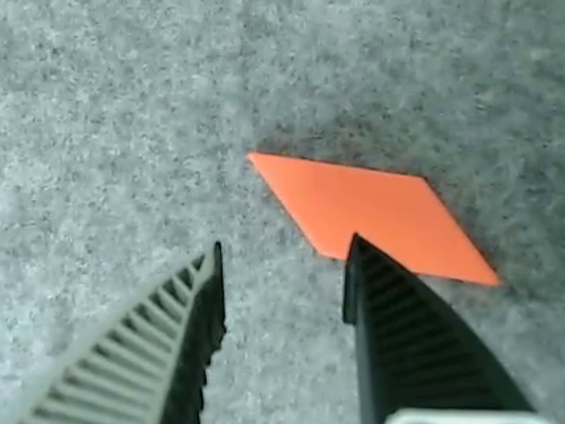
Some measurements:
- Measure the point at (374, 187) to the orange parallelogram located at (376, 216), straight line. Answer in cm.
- 0.8 centimeters
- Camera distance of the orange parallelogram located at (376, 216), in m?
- 0.160 meters
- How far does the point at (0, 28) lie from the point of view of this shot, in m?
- 0.179 meters
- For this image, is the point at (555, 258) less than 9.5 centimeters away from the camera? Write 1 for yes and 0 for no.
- 0
